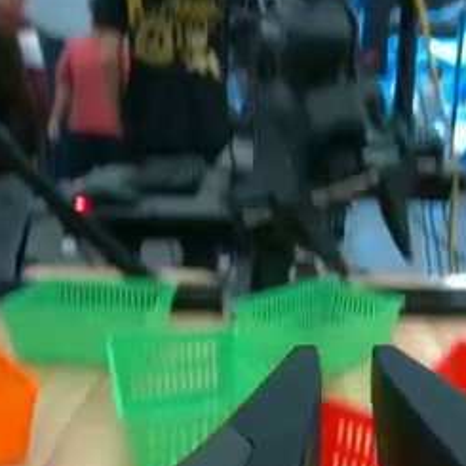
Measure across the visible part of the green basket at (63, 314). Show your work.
Actual span ≈ 14.9 cm
Edges: (6, 323), (164, 323)
Apparent span = 164 − 6 = 158 px
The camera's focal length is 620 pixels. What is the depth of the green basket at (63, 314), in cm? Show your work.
Distance = focal length × actual span ÷ apparent span = 620 × 14.9 ÷ 158 = 58.5 cm
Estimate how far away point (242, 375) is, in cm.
52.5
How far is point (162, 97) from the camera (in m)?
1.84
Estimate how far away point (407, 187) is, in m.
0.50
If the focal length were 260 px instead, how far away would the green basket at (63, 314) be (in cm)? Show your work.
Distance = focal length × actual span ÷ apparent span = 260 × 14.9 ÷ 158 = 24.5 cm
